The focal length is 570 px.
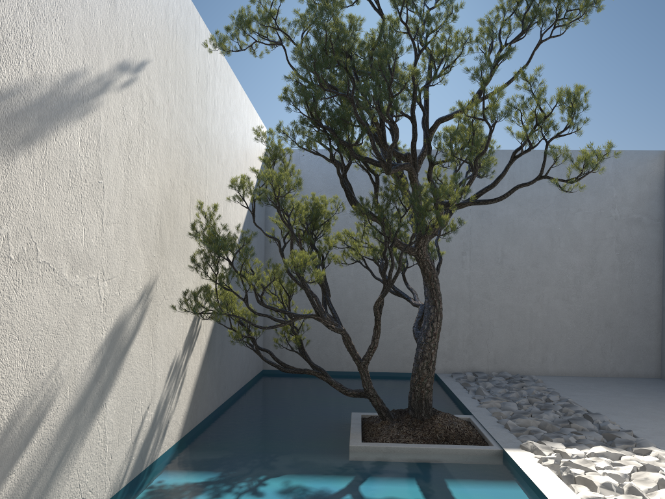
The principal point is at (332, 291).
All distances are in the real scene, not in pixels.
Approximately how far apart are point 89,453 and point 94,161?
1.30 m

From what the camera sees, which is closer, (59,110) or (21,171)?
(21,171)

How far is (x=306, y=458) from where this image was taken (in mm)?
3640

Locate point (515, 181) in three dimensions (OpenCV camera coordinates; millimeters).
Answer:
(2242, -1338, 7018)

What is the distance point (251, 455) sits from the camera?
369 centimetres

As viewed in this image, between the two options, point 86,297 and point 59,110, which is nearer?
point 59,110

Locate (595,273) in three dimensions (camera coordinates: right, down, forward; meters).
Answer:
(3.19, -0.22, 6.98)

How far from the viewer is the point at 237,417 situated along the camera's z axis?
4750 mm

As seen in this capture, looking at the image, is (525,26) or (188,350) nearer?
(525,26)

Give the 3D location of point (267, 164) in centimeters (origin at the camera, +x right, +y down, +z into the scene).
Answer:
(-47, -92, 417)

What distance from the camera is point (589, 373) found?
699cm

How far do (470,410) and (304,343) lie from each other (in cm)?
272

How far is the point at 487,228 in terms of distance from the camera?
704cm

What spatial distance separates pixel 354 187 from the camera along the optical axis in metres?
7.11

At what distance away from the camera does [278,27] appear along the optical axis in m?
3.53

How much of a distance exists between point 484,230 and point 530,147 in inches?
149

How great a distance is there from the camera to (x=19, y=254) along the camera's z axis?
2009mm

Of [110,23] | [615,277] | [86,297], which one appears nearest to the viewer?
[86,297]

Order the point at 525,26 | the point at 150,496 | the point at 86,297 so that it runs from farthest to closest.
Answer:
the point at 525,26
the point at 150,496
the point at 86,297

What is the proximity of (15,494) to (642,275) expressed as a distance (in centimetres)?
699

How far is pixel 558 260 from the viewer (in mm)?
7001

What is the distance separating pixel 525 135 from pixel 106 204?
89.1 inches

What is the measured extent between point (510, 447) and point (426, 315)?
106 centimetres
